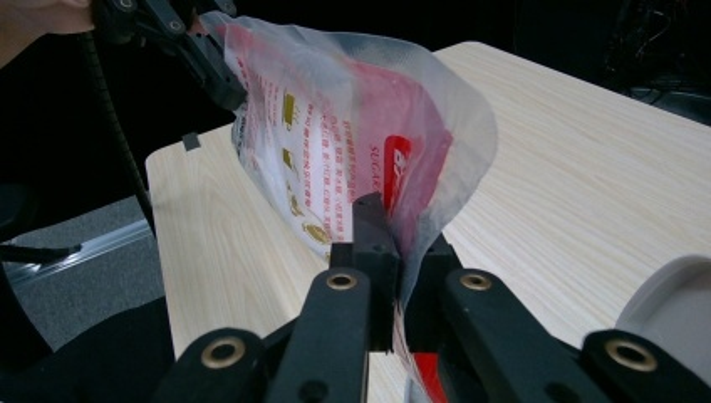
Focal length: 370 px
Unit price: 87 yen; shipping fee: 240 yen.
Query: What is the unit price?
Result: The unit price is 87 yen.
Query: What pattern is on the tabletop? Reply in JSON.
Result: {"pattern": "light wood grain"}
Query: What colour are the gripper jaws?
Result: The gripper jaws are black.
Query: Do you think the point at (378,252) or the bag at pixel (352,126) is closer to the camera?
Result: The point at (378,252).
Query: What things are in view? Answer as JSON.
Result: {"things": ["plastic bag", "table", "black gripper jaws", "round-edged pale object", "part of a hand", "carpet"]}
Query: If I drew a straight line from the point at (207,293) to the point at (562,131), how long would it be? [meters]
Result: Approximately 0.433 meters.
Query: What's the camera's distance to the point at (666,247)? [meters]
Result: Approximately 0.305 meters.
